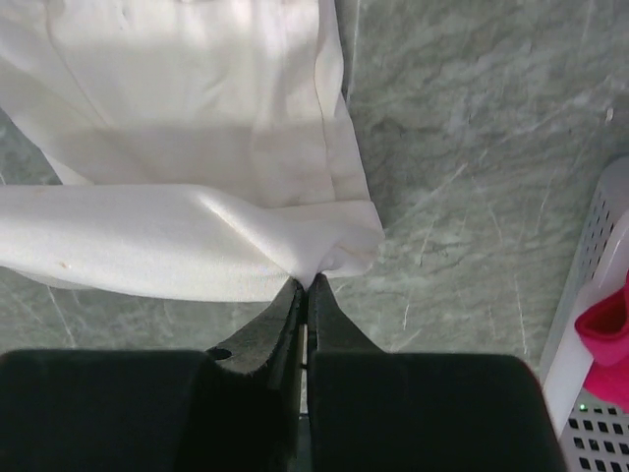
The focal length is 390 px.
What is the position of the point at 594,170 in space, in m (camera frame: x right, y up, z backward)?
(0.175, 0.041, -0.246)

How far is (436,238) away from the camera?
0.956 feet

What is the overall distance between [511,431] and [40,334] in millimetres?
556

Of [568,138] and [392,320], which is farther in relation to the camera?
[392,320]

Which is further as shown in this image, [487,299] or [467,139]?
[487,299]

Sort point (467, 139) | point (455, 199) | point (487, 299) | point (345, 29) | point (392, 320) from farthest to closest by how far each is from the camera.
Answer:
point (392, 320), point (487, 299), point (455, 199), point (467, 139), point (345, 29)

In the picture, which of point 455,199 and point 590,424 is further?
point 590,424

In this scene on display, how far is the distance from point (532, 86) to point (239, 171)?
0.20 metres

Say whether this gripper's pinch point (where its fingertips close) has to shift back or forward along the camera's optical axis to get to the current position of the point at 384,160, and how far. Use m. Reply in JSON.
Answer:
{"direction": "forward", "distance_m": 0.118}

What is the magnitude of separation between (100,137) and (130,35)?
8.4 cm

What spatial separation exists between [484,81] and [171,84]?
20.4 centimetres

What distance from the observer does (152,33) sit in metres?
0.25

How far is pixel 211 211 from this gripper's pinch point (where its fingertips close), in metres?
0.05

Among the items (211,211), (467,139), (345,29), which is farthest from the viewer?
(467,139)

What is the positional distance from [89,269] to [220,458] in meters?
0.16

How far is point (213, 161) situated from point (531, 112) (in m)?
0.22

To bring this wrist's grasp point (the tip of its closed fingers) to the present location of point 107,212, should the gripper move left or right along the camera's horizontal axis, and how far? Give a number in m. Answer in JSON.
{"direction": "left", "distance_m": 0.093}

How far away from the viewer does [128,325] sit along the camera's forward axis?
413 mm

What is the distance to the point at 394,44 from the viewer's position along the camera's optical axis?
228mm

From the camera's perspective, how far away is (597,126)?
23.2 centimetres

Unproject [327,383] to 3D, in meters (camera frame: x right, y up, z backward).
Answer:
(0.000, -0.012, -0.032)

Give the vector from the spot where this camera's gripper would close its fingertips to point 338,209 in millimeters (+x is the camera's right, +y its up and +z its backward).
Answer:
(17, 36, -127)

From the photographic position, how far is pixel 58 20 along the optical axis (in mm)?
254

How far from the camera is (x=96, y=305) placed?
0.40 metres

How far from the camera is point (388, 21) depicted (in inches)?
8.75

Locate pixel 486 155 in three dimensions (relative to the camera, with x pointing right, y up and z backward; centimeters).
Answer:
(10.8, 5.1, -25.3)

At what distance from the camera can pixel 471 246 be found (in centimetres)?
29.0
